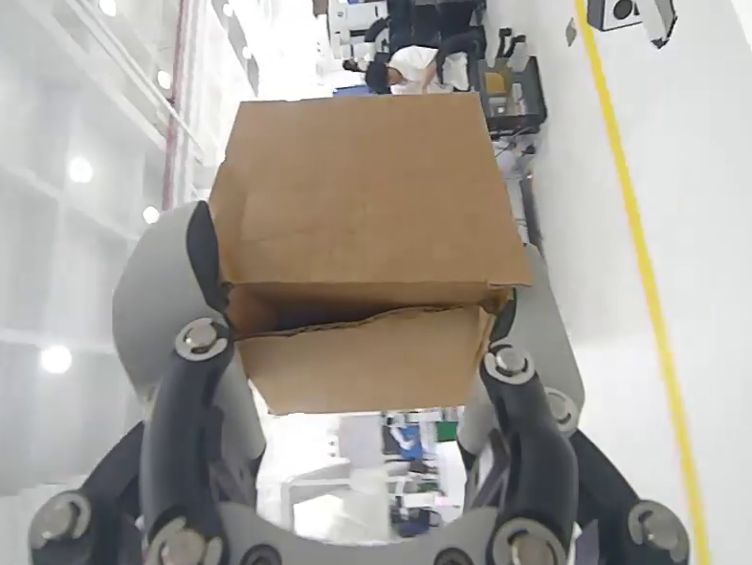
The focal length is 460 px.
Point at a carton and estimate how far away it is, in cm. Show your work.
Pixel: (359, 200)
Edges: (219, 262), (523, 243)
Span in the image = √((523 - 219)² + (262 - 243)²) = 305 px
True span ≈ 7.3 cm
Depth = focal length × true span / span in the image = 460 × 7.3 / 305 = 11.0 cm
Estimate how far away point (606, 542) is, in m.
0.072
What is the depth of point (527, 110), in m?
3.050
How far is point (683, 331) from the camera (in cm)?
176.0
